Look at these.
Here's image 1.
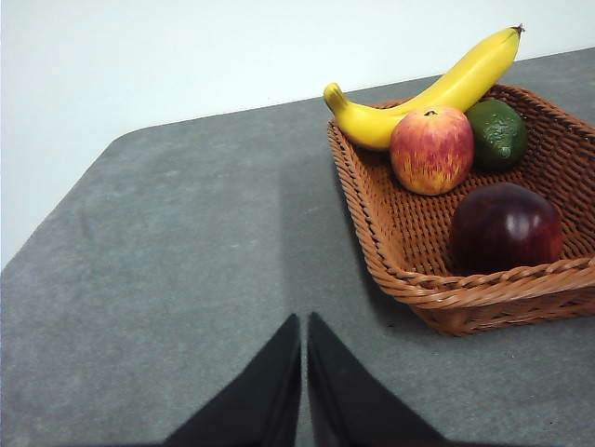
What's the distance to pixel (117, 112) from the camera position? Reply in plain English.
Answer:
The distance between the lens and pixel (117, 112) is 27.6 inches.
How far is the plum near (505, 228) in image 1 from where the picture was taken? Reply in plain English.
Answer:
The distance between the lens and the plum near (505, 228) in image 1 is 9.5 inches.
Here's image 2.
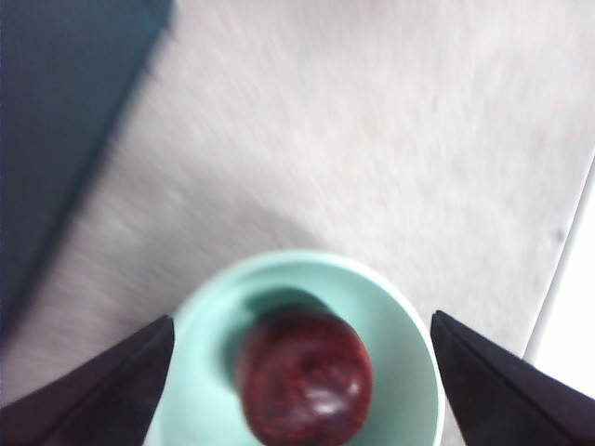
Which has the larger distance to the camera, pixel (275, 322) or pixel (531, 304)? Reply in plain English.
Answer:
Of pixel (275, 322) and pixel (531, 304), the one sitting further away is pixel (531, 304).
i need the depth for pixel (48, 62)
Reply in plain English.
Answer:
Seen from the camera, pixel (48, 62) lies at a depth of 8.3 inches.
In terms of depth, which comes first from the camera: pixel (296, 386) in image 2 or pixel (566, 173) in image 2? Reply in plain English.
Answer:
From the camera's viewpoint, the closer of pixel (296, 386) in image 2 and pixel (566, 173) in image 2 is pixel (296, 386) in image 2.
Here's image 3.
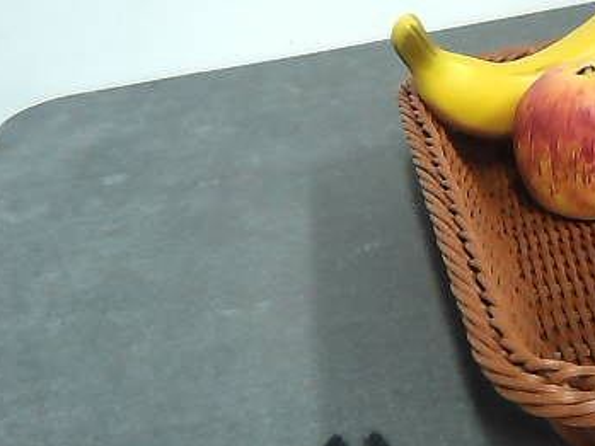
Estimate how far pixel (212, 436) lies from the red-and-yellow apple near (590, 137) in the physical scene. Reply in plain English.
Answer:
The straight-line distance between the red-and-yellow apple near (590, 137) and pixel (212, 436) is 8.1 inches.
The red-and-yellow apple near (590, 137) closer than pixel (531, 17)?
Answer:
yes
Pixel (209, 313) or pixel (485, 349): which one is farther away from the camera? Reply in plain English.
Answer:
Comparing pixel (485, 349) and pixel (209, 313), the more distant object is pixel (209, 313).
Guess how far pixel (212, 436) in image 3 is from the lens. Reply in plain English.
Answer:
In camera coordinates, pixel (212, 436) in image 3 has a depth of 12.1 inches.
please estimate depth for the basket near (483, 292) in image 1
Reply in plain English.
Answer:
The range from the camera to the basket near (483, 292) in image 1 is 8.0 inches.
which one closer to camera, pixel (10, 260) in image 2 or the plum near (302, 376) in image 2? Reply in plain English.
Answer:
Of pixel (10, 260) in image 2 and the plum near (302, 376) in image 2, nearest the camera position is the plum near (302, 376) in image 2.
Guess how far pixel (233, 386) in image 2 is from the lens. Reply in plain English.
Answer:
Along the camera's viewing axis, pixel (233, 386) in image 2 is 8.5 inches out.
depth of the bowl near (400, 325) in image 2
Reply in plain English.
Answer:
The bowl near (400, 325) in image 2 lies at roughly 7.4 inches from the camera.
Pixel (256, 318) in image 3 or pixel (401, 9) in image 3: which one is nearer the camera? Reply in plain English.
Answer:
Between pixel (401, 9) in image 3 and pixel (256, 318) in image 3, the nearer to the camera turns out to be pixel (256, 318) in image 3.
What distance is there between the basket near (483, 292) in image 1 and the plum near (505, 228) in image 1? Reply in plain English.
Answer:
The direct distance between the basket near (483, 292) in image 1 and the plum near (505, 228) in image 1 works out to 2.3 inches.
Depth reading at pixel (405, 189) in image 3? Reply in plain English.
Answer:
The camera is separated from pixel (405, 189) in image 3 by 18.0 inches.
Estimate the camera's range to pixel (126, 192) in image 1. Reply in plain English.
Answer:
The distance between the camera and pixel (126, 192) in image 1 comes out to 20.3 inches.
